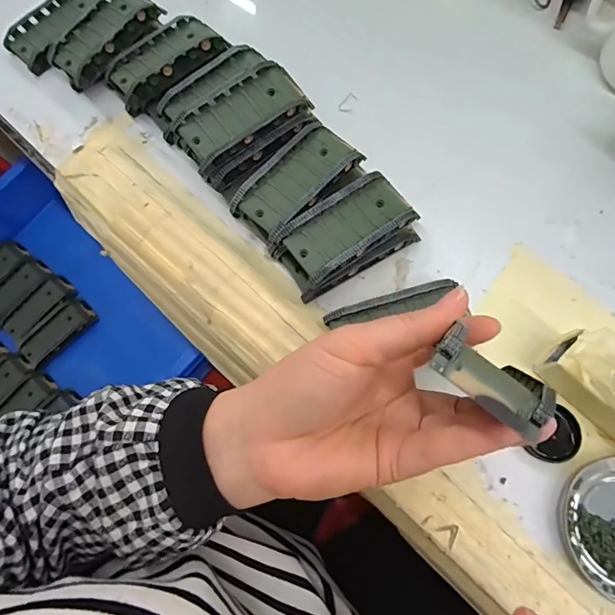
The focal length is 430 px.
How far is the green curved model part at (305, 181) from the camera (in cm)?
31.0
